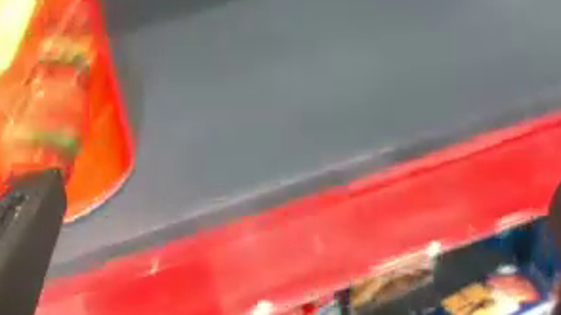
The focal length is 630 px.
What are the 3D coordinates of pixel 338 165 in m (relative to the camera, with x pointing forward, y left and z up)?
(0.225, -0.021, -0.003)

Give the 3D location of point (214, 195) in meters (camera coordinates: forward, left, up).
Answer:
(0.217, 0.023, -0.013)

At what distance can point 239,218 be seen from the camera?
22.9cm

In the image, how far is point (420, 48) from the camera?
0.26 meters

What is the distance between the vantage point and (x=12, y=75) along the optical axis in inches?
7.67

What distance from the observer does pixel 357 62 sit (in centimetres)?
25.7

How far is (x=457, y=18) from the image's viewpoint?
27.5 cm

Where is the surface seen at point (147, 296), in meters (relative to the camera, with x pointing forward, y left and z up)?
(0.223, 0.048, -0.051)

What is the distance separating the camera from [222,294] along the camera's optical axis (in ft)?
0.75

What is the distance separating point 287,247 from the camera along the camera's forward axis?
23.3 centimetres

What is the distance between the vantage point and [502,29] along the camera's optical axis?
0.880 ft

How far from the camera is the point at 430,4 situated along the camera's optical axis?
28.3cm

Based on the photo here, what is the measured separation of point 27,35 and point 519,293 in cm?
39.4
